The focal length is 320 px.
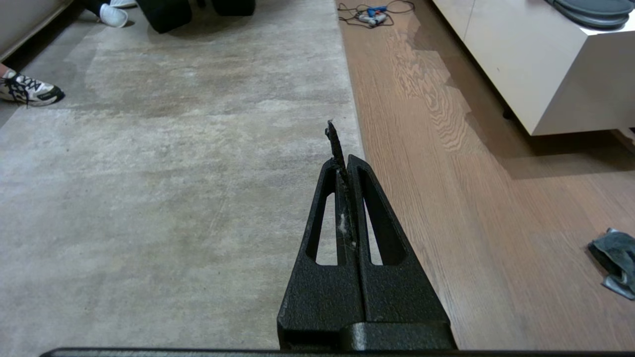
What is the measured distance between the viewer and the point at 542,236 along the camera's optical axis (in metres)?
0.827

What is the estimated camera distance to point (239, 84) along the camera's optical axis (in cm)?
136.3

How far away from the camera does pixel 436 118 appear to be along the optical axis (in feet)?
3.804

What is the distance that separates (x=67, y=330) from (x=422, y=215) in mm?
929

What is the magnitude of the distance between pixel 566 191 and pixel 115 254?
1.278 metres

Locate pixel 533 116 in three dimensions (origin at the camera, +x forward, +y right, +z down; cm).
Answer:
(89.7, 60.7, -18.4)

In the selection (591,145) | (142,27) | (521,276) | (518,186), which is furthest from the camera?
(142,27)

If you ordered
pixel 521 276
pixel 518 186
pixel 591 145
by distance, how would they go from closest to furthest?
pixel 521 276 < pixel 518 186 < pixel 591 145

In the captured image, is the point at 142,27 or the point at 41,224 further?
the point at 142,27

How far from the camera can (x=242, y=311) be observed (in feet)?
2.448

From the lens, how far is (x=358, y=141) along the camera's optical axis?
1.095 metres

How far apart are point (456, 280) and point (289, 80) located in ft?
3.287

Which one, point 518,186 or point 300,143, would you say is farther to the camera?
point 300,143

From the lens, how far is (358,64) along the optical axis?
1.422 metres

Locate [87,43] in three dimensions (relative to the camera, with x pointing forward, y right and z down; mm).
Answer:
(1703, -1229, -738)

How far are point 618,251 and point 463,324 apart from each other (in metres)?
0.401

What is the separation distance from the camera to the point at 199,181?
1021 mm

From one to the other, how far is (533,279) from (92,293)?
1.080 metres

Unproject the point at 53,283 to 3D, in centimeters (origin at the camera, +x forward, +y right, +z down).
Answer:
(82.8, -68.5, 26.5)

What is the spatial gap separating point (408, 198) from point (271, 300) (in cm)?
47.4

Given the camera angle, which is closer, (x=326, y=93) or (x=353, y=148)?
(x=353, y=148)

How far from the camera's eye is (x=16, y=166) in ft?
3.660

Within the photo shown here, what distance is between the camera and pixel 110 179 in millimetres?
1050
